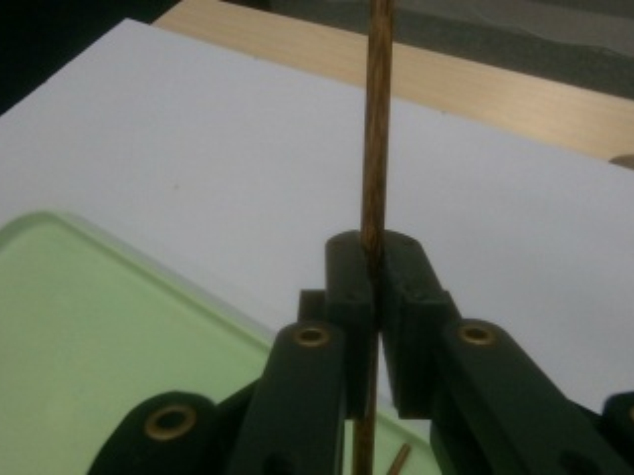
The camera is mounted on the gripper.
ok so point (x=531, y=179) and point (x=141, y=155), which one is further away from the camera in this shot
Tell me briefly.
I think point (x=141, y=155).

Point (x=296, y=123) and point (x=30, y=452): which one is nearer to the camera? Tell me briefly.
Going with point (x=30, y=452).

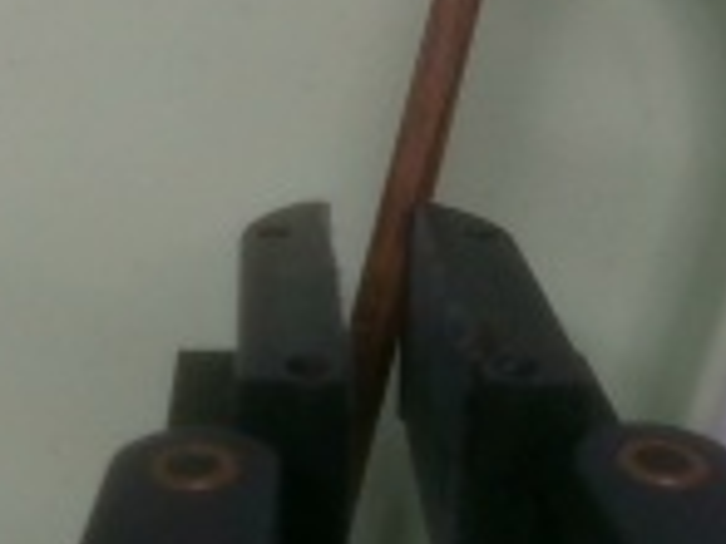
ok so point (x=244, y=477) and point (x=204, y=244), which one is further away from the camera in this shot
Tell me briefly.
I think point (x=204, y=244).

Point (x=106, y=427) and point (x=446, y=388): which one is nearer to the camera? Tell me briefly.
Going with point (x=446, y=388).

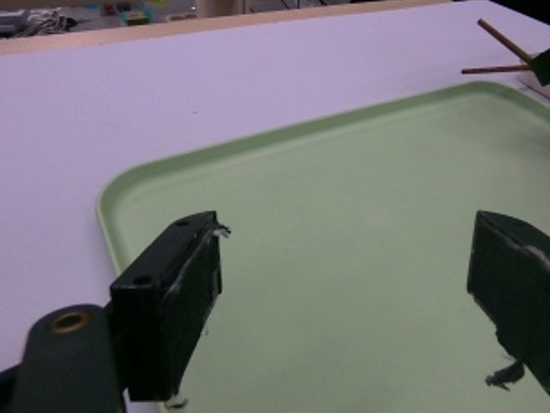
ok so point (x=379, y=287) and the tray near (x=339, y=174), which one is further away from the camera in this shot
Tell me briefly.
I think the tray near (x=339, y=174).

Point (x=372, y=325) and point (x=94, y=231): which one is nearer to the camera? Tell me briefly.
Going with point (x=372, y=325).

